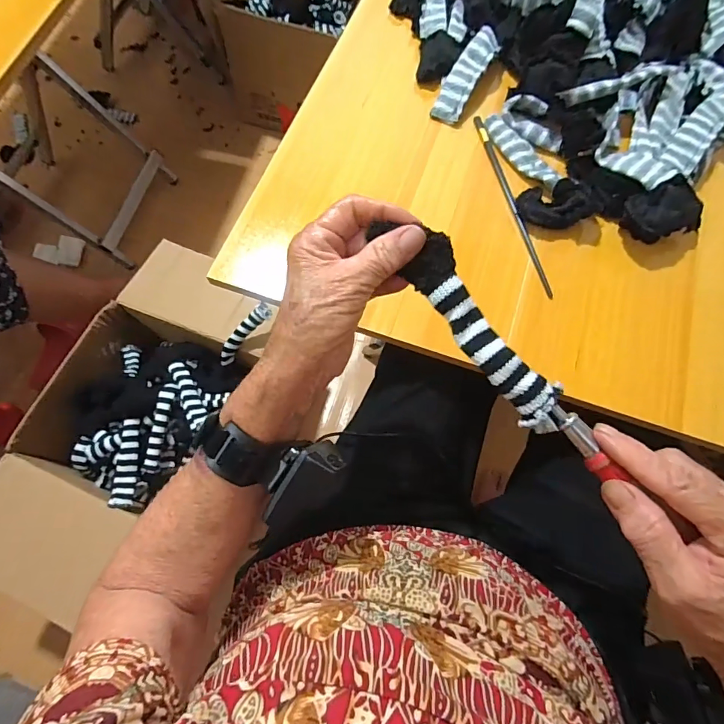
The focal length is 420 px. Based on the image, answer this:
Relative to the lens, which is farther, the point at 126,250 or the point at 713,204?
the point at 126,250

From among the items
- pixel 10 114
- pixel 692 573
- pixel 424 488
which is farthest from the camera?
pixel 10 114

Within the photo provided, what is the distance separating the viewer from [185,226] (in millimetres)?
1063

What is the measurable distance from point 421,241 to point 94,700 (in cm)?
29.1

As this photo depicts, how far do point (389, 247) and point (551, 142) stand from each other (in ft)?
1.092

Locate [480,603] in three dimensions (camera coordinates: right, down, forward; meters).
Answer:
(0.082, 0.166, 0.291)

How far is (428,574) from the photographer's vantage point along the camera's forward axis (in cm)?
30.8

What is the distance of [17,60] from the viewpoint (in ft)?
1.802

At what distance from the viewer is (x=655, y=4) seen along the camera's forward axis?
0.483 metres

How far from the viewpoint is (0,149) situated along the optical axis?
43.77 inches

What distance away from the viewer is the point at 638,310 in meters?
0.411

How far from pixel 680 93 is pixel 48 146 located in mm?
1346

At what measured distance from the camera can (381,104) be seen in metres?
0.506

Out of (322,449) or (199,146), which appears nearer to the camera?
(322,449)

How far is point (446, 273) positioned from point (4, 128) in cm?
142.0

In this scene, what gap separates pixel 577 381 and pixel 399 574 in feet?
0.751

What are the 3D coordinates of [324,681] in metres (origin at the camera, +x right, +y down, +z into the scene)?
(-0.019, 0.160, 0.212)

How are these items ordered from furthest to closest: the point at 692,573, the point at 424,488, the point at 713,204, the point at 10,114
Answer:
the point at 10,114, the point at 713,204, the point at 424,488, the point at 692,573

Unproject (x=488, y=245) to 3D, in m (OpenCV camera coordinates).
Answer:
(0.131, -0.120, 0.437)

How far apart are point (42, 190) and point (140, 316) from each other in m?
0.742

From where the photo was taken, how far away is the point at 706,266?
0.427m

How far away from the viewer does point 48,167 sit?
113.7cm

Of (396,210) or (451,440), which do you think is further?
(451,440)
